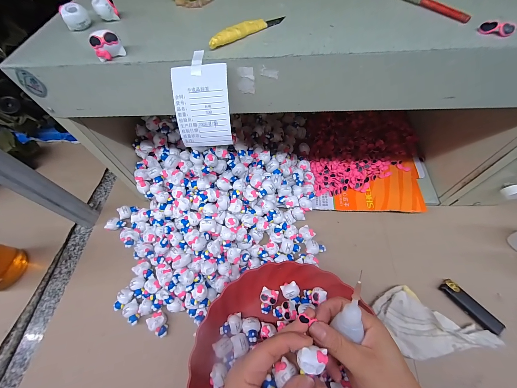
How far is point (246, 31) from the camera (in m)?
0.210
